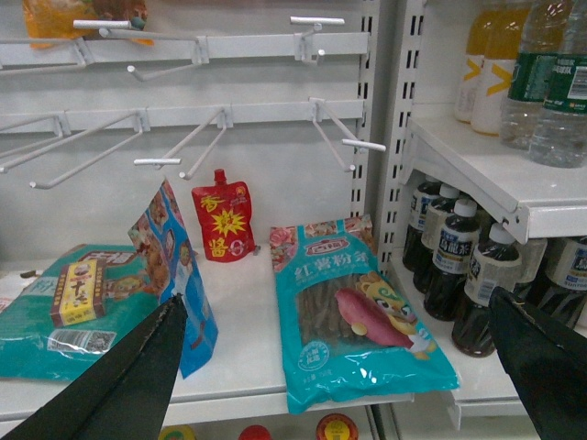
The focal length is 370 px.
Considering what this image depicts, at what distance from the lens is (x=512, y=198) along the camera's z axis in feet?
1.16

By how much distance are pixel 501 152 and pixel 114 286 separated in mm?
568

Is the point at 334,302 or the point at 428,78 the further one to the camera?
the point at 428,78

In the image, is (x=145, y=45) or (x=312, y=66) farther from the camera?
(x=312, y=66)

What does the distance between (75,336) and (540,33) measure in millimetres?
664

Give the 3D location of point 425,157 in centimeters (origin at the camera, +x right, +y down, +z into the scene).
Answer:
(19.7, -11.4, 57.9)

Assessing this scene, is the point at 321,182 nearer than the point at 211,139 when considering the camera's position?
No

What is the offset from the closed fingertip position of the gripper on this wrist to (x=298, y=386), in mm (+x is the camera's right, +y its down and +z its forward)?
(-11, 163, 335)

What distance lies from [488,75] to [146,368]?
1.888 feet

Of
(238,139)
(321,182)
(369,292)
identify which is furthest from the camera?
(321,182)

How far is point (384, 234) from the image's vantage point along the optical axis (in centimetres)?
77.6

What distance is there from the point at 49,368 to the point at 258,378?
9.95 inches

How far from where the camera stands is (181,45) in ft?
1.73

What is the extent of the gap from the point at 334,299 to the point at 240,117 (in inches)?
12.73

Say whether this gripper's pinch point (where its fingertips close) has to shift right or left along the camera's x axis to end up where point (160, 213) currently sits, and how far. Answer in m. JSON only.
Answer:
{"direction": "left", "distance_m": 0.171}

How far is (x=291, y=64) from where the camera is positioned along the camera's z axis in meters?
0.59

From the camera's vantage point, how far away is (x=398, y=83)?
0.62 m

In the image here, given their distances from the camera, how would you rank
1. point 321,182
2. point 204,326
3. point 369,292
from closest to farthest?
point 204,326 < point 369,292 < point 321,182

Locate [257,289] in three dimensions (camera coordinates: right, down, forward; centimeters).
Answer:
(-7.2, 10.1, 62.3)

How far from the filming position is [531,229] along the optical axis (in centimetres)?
34.0

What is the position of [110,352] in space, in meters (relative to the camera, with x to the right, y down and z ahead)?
(-0.040, 0.026, 0.077)

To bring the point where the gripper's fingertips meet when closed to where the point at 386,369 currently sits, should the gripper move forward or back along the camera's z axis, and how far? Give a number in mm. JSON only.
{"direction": "forward", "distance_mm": 332}

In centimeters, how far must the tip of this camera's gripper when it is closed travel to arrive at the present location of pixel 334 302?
43.7

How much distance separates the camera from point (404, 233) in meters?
0.78

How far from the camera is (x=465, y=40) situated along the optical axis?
1.955 ft

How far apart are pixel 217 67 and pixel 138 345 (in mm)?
576

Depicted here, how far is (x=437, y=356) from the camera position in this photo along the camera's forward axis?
1.484 feet
